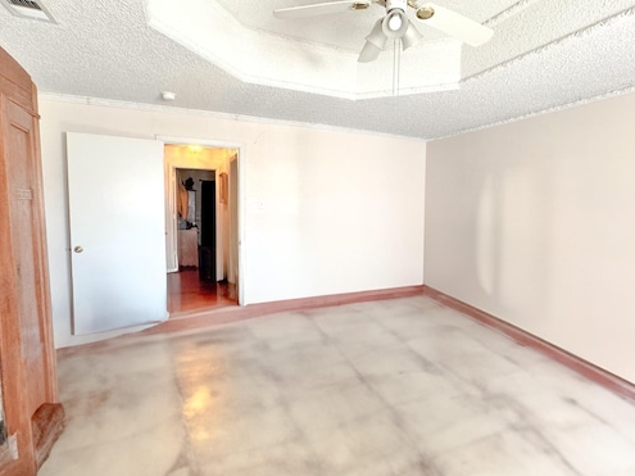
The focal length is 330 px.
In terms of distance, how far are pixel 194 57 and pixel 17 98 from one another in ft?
3.21

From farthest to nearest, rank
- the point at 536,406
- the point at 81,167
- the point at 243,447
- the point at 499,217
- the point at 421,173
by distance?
the point at 421,173 → the point at 499,217 → the point at 81,167 → the point at 536,406 → the point at 243,447

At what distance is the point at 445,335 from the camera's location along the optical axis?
11.6ft

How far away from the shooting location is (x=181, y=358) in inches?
119

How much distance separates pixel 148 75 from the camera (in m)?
2.46

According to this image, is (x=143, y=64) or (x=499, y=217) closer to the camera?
(x=143, y=64)

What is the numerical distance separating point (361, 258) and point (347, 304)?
2.15 ft

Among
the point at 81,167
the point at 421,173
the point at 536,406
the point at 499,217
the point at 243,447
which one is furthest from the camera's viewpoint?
the point at 421,173

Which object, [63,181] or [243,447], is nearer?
[243,447]

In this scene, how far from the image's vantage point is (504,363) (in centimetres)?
294

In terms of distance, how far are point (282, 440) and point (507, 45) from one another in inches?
115

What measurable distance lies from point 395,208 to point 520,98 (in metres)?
2.15

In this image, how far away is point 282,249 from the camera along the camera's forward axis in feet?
13.4

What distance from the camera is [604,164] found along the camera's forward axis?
2.60 meters

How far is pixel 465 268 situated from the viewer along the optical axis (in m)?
4.14

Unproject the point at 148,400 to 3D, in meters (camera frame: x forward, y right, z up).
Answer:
(2.43, -1.21, -1.17)

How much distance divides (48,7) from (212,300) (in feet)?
10.9

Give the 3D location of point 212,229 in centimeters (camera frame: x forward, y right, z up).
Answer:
(568, -180, 16)

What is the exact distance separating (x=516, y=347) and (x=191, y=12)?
12.9 ft

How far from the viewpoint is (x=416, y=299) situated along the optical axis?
4.70 metres

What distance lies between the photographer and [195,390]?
255 cm

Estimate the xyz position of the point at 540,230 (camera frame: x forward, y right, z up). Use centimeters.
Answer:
(316, 221, 8)

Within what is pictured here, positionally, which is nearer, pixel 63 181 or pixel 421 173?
pixel 63 181
